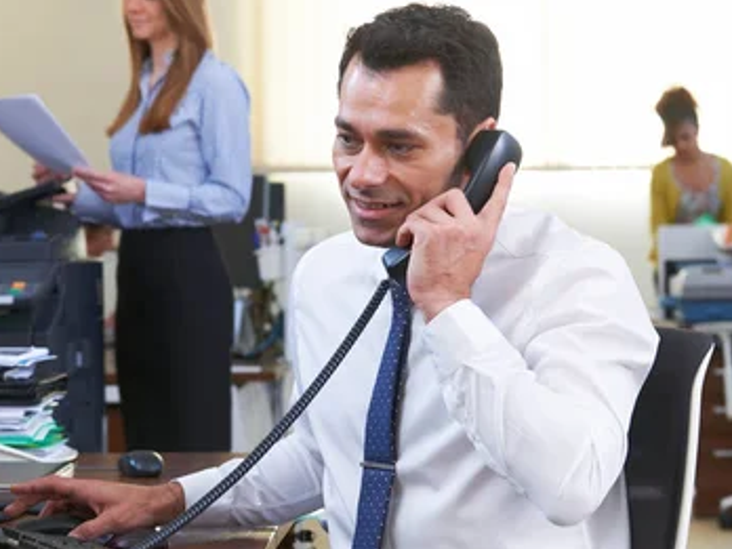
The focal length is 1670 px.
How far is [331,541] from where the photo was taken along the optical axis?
1967mm

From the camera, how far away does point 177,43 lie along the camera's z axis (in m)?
3.90

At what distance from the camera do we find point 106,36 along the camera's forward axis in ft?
26.6

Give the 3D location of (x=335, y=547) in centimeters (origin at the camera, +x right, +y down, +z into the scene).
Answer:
(-4, 32, 197)

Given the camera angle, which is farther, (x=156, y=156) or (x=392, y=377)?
(x=156, y=156)

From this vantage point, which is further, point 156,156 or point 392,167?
point 156,156

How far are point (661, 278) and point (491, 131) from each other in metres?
5.01

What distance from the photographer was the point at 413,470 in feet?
6.12

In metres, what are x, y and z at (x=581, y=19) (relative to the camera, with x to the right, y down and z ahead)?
(1.08, -1.27, 8.43)

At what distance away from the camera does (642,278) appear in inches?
330

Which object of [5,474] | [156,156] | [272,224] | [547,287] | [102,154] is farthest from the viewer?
[102,154]

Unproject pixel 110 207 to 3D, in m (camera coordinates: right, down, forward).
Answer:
(-0.60, -0.16, 3.89)

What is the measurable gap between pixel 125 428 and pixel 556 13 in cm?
518

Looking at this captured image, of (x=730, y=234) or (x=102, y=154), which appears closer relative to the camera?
(x=730, y=234)

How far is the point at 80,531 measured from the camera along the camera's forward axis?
1821 millimetres

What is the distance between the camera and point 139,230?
3855 mm

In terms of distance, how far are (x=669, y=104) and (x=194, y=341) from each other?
417cm

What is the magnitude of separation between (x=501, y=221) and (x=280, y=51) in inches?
259

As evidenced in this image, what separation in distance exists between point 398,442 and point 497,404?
25 cm

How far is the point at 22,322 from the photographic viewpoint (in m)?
3.26

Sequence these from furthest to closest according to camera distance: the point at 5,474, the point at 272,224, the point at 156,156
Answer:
1. the point at 272,224
2. the point at 156,156
3. the point at 5,474

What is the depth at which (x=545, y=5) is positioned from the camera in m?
8.44

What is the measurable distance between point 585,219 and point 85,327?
5247mm
